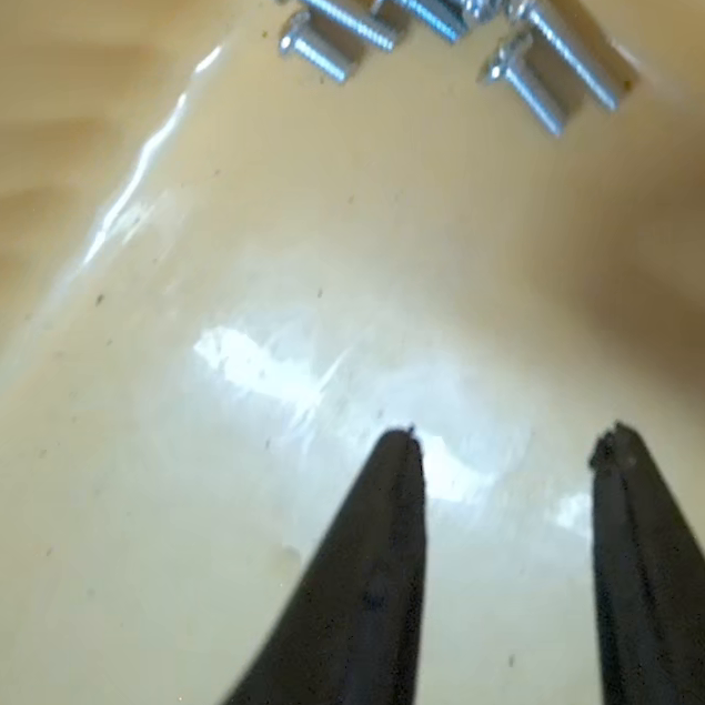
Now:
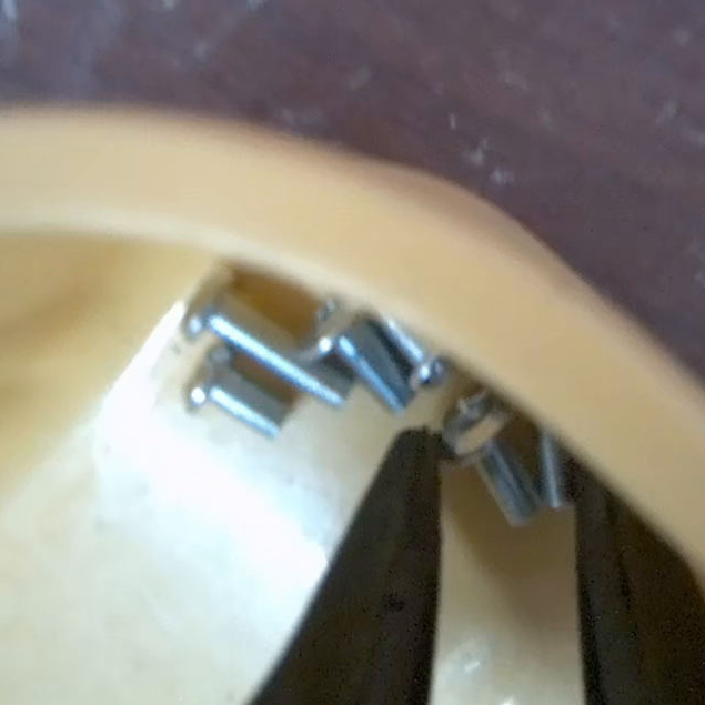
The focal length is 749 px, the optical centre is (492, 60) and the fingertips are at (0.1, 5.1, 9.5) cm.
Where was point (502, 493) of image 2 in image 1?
[537, 104]
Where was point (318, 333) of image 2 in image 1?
out of view
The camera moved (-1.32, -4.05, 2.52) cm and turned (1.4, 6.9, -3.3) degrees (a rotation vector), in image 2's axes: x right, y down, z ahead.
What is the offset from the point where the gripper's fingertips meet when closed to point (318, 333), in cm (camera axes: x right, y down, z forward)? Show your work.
In image 1: out of view, so can't triangulate
Estimated depth ≈ 9.8 cm
Right of the camera ≈ -2.3 cm
Down from the camera ≈ 3.3 cm
Offset = (right, down, depth) - fingertips = (-2.3, 3.3, 9.8) - (0.1, 5.1, 9.5) = (-2.4, -1.8, 0.3) cm
Would closing now pinch that exact spot? maybe
